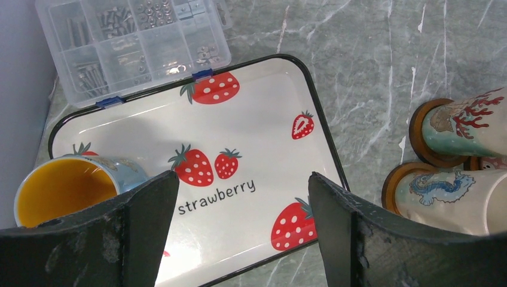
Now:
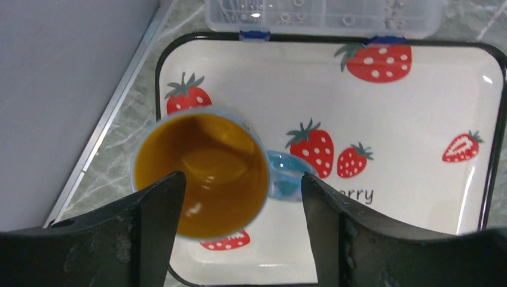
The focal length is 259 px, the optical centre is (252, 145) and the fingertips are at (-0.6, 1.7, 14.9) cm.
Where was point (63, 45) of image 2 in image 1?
out of view
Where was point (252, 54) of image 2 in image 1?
[119, 114]
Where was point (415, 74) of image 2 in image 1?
[245, 87]
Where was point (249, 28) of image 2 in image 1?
[103, 98]
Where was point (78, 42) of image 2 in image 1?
out of view
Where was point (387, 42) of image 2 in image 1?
[205, 74]
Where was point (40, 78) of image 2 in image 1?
out of view
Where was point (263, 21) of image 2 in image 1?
[111, 90]
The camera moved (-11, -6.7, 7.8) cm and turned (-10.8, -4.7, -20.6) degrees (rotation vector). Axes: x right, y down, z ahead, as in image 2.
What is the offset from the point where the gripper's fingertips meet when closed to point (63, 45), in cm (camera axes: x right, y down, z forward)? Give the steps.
In image 1: out of view, so can't triangulate
Depth by eye: about 17.5 cm
Right of the camera: about -13.0 cm
Down from the camera: about -6.9 cm
From the fingertips = (right, down, depth) - fingertips = (-13.0, -6.9, 17.5) - (-0.6, 1.7, 14.9) = (-12.4, -8.6, 2.6) cm
Between the fingers? no
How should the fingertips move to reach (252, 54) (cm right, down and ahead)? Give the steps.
In image 1: (119, 114)
Lens distortion: small
With the camera's turn undone = (119, 114) rotated by (10.8, 4.7, 20.6) degrees = (166, 23)
Shift in x = 166 - 252 = -86 px
Pixels from centre = 166 - 252 = -86 px
Depth = (focal length * move right - pixels from centre * move ahead) / shift = (259 * (-11) - (-86) * 7.8) / (-86) = (-2849 - (-670.8)) / (-86) = -2178.2 / (-86) = 25.3 cm
Right of the camera = (x - centre x) * depth / focal length = (252 - 252) * 25.3 / 259 = 0.0 cm
Down from the camera = (y - centre y) * depth / focal length = (54 - 145) * 25.3 / 259 = -8.9 cm
From the fingertips = (right, down, depth) - fingertips = (0.0, -8.9, 25.3) - (-0.6, 1.7, 14.9) = (0.6, -10.6, 10.4) cm
Between the fingers? no
